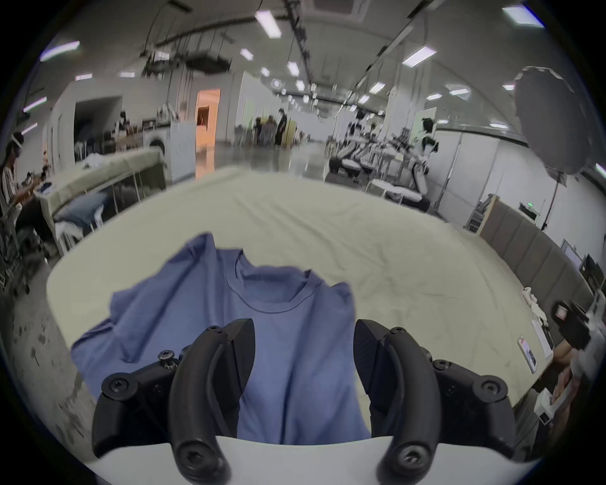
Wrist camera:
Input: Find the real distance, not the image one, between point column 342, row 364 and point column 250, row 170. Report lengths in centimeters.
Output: 104.4 centimetres
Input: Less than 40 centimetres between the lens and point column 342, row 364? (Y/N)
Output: Y
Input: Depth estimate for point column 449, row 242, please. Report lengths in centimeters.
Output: 70.0 centimetres
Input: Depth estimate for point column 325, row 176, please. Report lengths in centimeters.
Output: 354.5 centimetres
